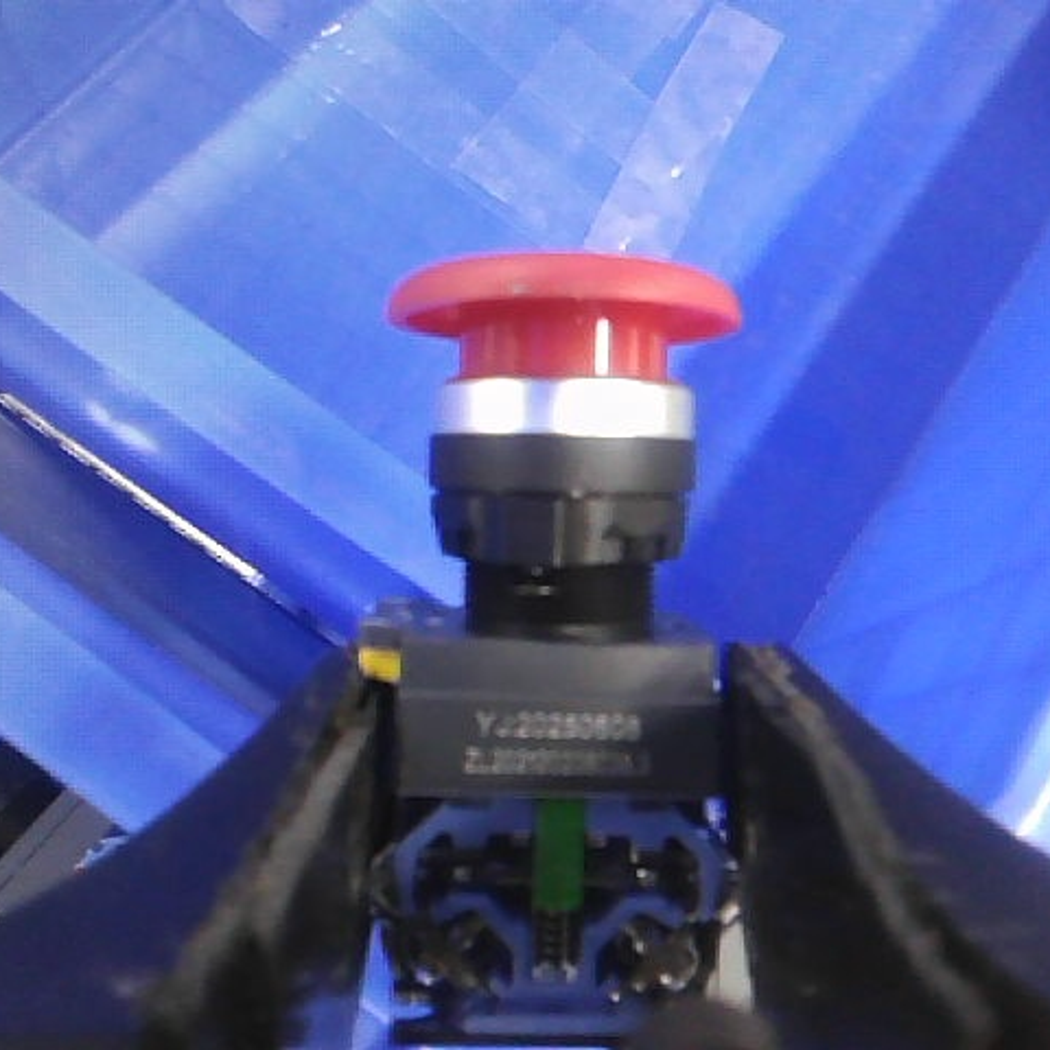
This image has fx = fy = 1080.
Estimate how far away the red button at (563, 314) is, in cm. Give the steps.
Actual span ≈ 3.7 cm
Edge pixels: (388, 313), (740, 317)
Span in the image = √((740 - 388)² + (317 - 313)²) = 352 px
Distance = focal length · actual span / span in the image = 1080 · 3.7 / 352 = 11.4 cm
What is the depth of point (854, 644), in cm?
29.4
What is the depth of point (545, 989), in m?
0.105
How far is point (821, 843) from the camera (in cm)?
8.2
